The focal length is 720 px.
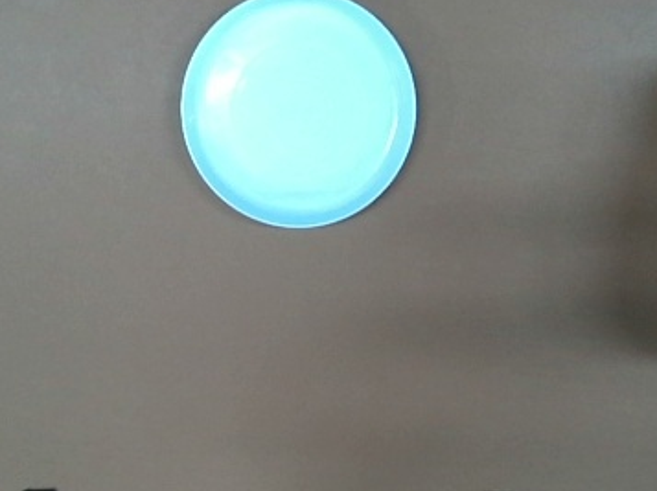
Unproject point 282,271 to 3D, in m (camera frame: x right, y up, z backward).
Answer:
(-0.039, -0.022, -0.609)

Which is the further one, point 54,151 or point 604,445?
point 604,445

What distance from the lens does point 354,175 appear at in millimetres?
589

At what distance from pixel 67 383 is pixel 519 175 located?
0.43 metres

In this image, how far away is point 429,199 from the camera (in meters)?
0.60

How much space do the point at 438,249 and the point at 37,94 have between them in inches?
14.01

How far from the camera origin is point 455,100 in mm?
588

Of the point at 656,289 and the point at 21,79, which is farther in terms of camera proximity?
the point at 656,289

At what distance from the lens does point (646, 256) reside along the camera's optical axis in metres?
0.61

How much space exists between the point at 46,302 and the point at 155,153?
0.16 metres

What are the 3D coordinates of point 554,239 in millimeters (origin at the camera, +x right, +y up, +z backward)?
(192, 5, -610)

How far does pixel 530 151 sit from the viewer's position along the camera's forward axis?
59.7 centimetres

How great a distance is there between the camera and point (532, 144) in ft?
1.96

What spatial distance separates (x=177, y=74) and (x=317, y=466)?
362mm

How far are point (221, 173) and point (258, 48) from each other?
0.341ft

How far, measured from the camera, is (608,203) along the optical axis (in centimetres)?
60.5

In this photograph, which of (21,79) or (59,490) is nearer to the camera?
(21,79)

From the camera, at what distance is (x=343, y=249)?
607 mm

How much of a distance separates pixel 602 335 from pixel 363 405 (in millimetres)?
218

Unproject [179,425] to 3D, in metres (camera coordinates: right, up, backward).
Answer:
(-0.133, -0.161, -0.630)

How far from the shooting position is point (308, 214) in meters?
0.59
